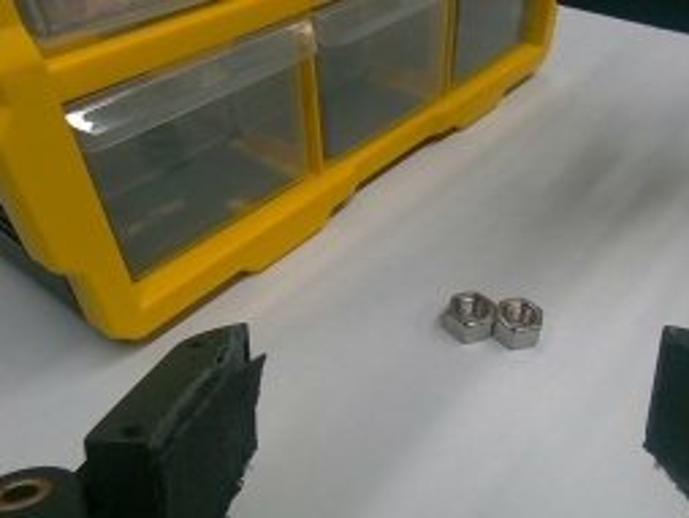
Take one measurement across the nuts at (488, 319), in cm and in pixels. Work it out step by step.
Real span: about 4.3 cm
Edge pixels: (443, 314), (540, 326)
Apparent span = sqrt((540 - 443)^2 + (326 - 314)^2) = 98 px
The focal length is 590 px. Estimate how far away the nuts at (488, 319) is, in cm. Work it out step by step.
Depth = focal length * real span / apparent span = 590 * 4.3 / 98 = 25.9 cm
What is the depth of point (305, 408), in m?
0.241
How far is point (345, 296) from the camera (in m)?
0.286
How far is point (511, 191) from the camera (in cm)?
35.3
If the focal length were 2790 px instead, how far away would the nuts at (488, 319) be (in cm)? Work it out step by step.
Depth = focal length * real span / apparent span = 2790 * 4.3 / 98 = 122.4 cm
